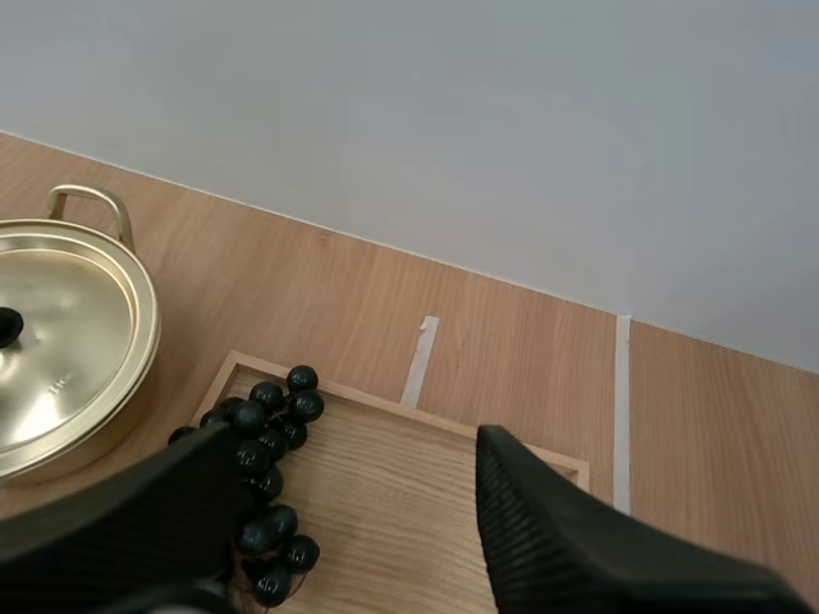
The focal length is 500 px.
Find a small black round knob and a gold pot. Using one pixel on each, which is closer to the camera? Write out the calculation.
Small black round knob: pixel (9, 319), depth ≈ 26.9 cm
Gold pot: pixel (78, 291), depth ≈ 30.0 cm
Comparison: 26.9 < 30.0
Answer: small black round knob
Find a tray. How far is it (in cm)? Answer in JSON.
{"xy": [379, 482], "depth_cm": 32.4}
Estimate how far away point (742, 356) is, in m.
0.43
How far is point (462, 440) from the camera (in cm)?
34.2
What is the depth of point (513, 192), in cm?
36.1
